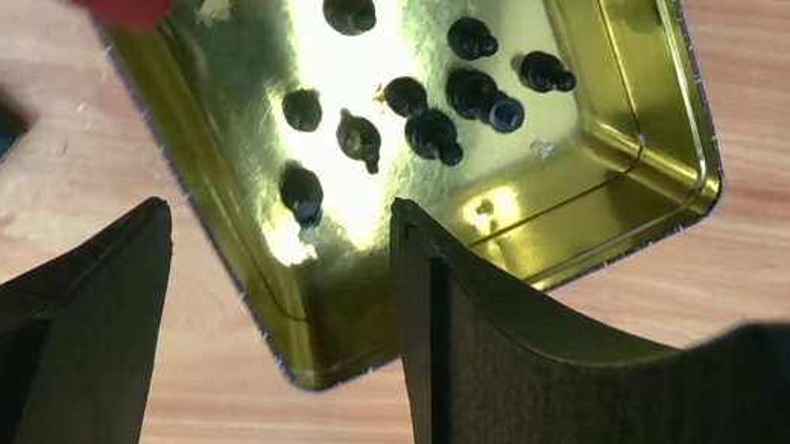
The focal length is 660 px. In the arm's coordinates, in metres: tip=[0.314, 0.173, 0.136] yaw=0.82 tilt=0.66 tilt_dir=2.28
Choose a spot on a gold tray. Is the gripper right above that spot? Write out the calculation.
Gold tray: at (670, 180)
Where the gripper would land: (265, 119)
Offset right in the picture ≈ 0.153 m
Offset up in the picture ≈ -0.020 m
Picture right, in the arm's axes = (cos(yaw), sin(yaw)) = (cos(0.82), sin(0.82)) = (0.682, 0.731)
Picture up, in the arm's axes = (-sin(yaw), cos(yaw)) = (-0.731, 0.682)
Move = offset right × picture right + offset up × picture up = 0.153 × (0.682, 0.731) + (-0.020) × (-0.731, 0.682) = (0.119, 0.098) m
New position = tip + move = (0.314, 0.173) + (0.119, 0.098) = (0.433, 0.271) m
Length of the move = √(0.119² + 0.098²) = 0.154 m
Lined up (within 0.02 m)? 0.154 ≥ 0.02, so no
